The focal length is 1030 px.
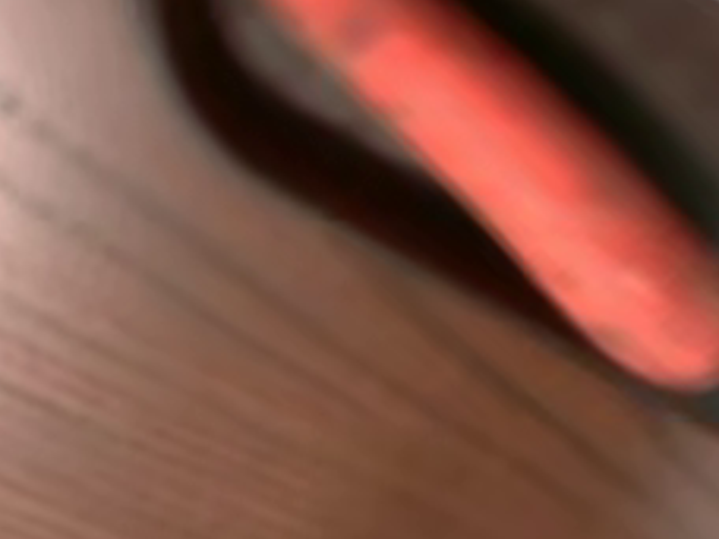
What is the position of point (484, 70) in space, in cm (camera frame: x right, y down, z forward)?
(2.0, -3.2, 16.4)

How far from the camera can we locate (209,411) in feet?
0.727

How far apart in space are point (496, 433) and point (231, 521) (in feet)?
0.214

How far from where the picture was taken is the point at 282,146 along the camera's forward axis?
185 mm

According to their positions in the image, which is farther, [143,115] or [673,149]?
[673,149]

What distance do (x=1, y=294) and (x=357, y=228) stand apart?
0.228 feet

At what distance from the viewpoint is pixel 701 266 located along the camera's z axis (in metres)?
0.187

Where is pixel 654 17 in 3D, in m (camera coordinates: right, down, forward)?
(0.053, -0.045, 0.181)

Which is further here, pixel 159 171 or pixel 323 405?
pixel 323 405

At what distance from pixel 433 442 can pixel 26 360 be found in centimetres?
9.3

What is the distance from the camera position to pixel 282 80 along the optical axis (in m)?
0.177

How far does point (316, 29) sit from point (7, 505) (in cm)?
13.4

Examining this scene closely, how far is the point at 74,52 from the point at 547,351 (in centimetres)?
12.0

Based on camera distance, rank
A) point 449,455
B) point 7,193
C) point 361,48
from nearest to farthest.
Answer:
1. point 361,48
2. point 7,193
3. point 449,455

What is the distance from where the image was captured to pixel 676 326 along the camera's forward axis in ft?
0.619

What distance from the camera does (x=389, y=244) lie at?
0.203 metres

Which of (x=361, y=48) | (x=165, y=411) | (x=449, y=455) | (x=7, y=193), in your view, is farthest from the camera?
(x=449, y=455)

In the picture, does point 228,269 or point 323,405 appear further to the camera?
point 323,405

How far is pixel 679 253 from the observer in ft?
0.599

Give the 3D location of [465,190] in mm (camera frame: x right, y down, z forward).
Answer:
(18, -14, 175)

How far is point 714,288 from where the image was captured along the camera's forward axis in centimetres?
19.0

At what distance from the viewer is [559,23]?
0.586ft

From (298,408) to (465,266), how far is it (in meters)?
0.049
